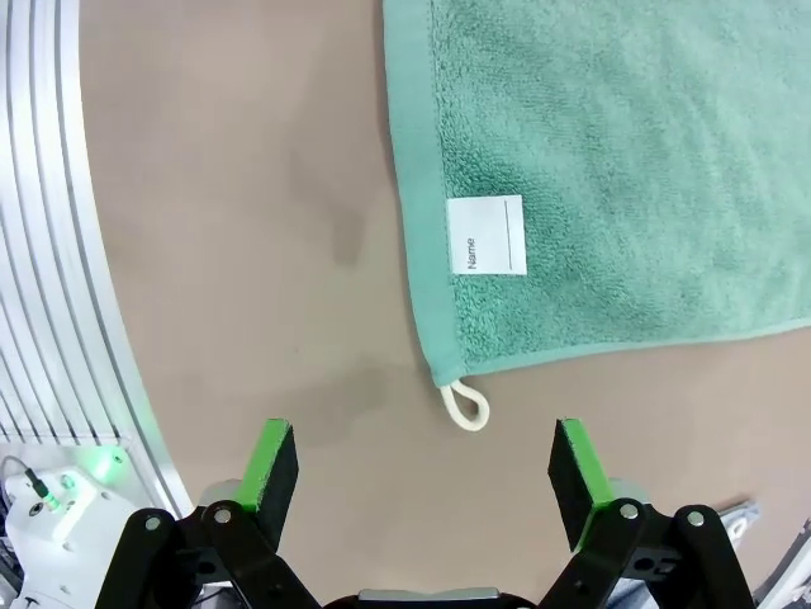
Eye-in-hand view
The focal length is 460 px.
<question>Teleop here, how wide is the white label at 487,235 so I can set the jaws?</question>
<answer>It measures about 0.031 m.</answer>
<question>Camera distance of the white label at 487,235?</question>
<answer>Approximately 0.188 m.</answer>
